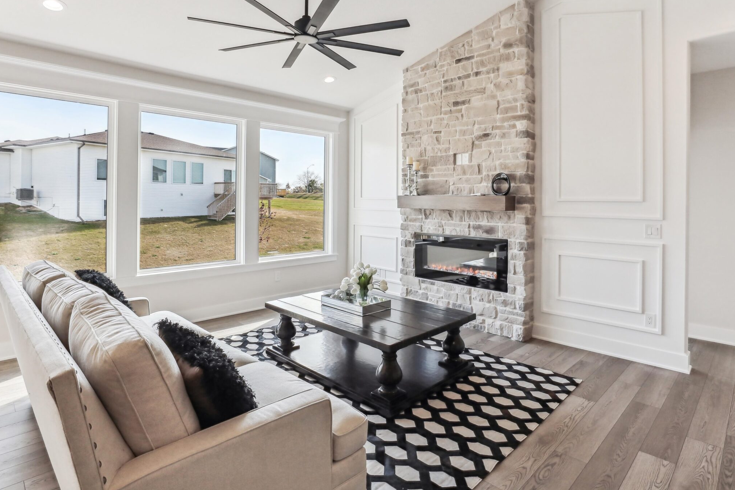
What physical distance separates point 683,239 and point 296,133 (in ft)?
14.6

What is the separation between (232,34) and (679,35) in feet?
12.0

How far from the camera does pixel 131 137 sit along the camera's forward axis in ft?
13.9

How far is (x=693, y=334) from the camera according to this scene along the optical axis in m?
3.96

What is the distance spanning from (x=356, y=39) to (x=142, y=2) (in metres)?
1.78

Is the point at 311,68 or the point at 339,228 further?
the point at 339,228

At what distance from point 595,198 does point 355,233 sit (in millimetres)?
3270

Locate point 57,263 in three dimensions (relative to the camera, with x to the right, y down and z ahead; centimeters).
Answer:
(-285, 16, 402)

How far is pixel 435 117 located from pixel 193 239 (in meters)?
3.02

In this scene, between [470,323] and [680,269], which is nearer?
[680,269]

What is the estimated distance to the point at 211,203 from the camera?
4.89 metres

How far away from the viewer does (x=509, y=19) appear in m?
3.86

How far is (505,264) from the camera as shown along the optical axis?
160 inches

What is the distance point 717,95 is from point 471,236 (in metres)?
2.57

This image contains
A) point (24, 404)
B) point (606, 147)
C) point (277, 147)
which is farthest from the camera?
point (277, 147)

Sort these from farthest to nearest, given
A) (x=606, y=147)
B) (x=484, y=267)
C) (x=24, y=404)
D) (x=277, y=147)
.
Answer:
(x=277, y=147) > (x=484, y=267) > (x=606, y=147) > (x=24, y=404)

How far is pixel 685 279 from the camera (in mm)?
3141

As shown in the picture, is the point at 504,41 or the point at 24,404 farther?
the point at 504,41

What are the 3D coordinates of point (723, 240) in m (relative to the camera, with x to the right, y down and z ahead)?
(3.29, -0.04, 3.73)

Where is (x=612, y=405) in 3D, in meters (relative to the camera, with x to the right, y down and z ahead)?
(1.58, 1.03, 2.67)

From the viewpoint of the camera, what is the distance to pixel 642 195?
3.30m

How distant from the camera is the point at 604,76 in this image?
3.47 meters

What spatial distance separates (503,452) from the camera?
2.21m
